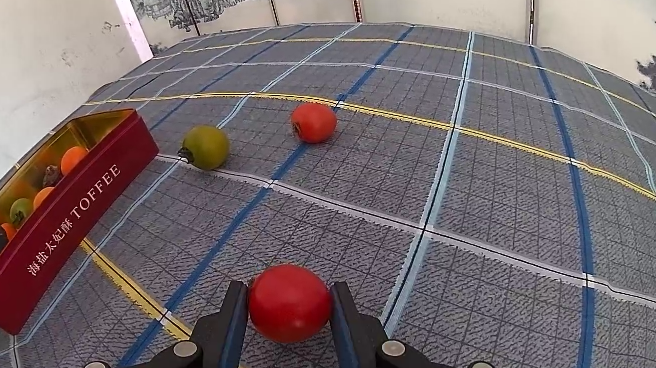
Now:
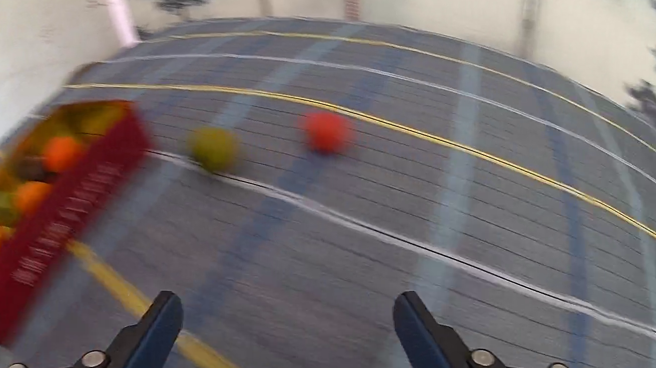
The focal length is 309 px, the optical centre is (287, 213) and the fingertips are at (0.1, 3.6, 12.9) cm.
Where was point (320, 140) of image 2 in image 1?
[311, 132]
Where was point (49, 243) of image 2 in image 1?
[58, 239]
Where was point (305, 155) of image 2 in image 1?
[296, 147]
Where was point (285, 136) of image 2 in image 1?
[278, 131]
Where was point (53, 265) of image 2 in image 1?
[61, 259]
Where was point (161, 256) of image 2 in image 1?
[156, 246]
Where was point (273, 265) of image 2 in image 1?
[261, 249]
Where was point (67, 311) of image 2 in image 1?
[71, 299]
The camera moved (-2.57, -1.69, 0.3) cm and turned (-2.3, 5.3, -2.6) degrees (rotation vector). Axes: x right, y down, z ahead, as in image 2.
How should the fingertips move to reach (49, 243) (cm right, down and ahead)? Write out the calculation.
Same point in image 1: (58, 239)
Lens distortion: large, but it mostly cancels out here
Corrected for the turn = (58, 239) rotated by (2.3, -5.3, 2.6) degrees = (10, 216)
Parallax in x = 10 - 49 = -39 px
Pixels from centre = 10 - 287 = -277 px
Depth = (focal length * move right - pixels from centre * move ahead) / parallax = (309 * (-2.57) - (-277) * 0.3) / (-39) = (-794.13 - (-83.1)) / (-39) = -711.03 / (-39) = 18.2 cm
Right of the camera: about -18.2 cm
Down from the camera: about 2.3 cm
Offset = (right, down, depth) - fingertips = (-18.2, 2.3, 18.2) - (0.1, 3.6, 12.9) = (-18.3, -1.3, 5.3) cm
Would closing now pinch that exact spot? no
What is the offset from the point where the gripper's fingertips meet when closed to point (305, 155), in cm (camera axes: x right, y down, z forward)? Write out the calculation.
Same point in image 1: (296, 147)
Lens distortion: small
Corrected for the turn = (296, 147) rotated by (2.3, -5.3, 2.6) degrees = (271, 134)
Parallax in x = 271 - 305 = -34 px
Pixels from centre = 271 - 287 = -16 px
Depth = (focal length * move right - pixels from centre * move ahead) / parallax = (309 * (-2.57) - (-16) * 0.3) / (-34) = (-794.13 - (-4.8)) / (-34) = -789.33 / (-34) = 23.2 cm
Right of the camera = (x - centre x) * depth / focal length = (305 - 287) * 23.2 / 309 = 1.4 cm
Down from the camera = (y - centre y) * depth / focal length = (155 - 213) * 23.2 / 309 = -4.4 cm
Offset = (right, down, depth) - fingertips = (1.4, -4.4, 23.2) - (0.1, 3.6, 12.9) = (1.3, -8.0, 10.3) cm
Would closing now pinch that exact spot? no
